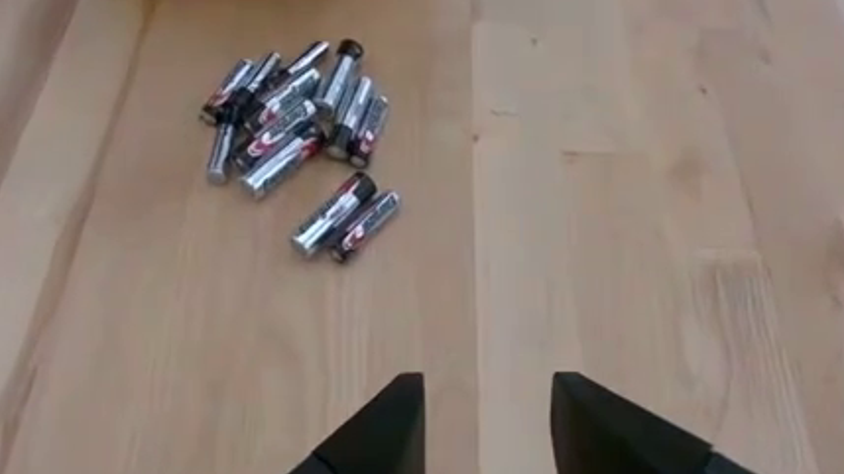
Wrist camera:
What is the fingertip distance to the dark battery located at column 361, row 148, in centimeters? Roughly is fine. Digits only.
23
